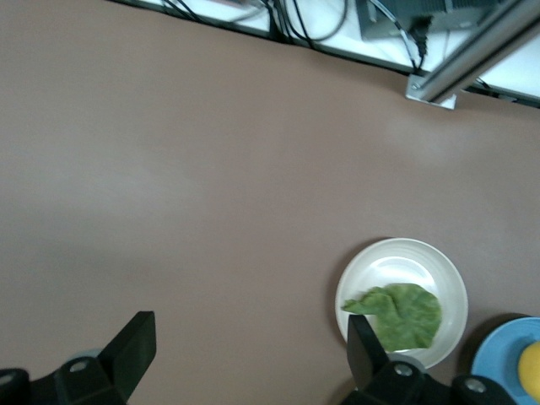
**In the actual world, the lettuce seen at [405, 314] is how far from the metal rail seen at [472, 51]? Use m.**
Just about 0.361 m.

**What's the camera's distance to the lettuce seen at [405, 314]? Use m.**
About 0.487 m.

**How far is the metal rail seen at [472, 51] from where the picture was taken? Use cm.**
It's roughly 37.5 cm from the lens.

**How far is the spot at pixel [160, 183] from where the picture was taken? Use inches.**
I'd say 20.1 in.

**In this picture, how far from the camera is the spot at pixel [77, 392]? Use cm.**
Roughly 8.9 cm from the viewpoint.

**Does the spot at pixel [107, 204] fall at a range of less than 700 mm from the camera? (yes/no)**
yes

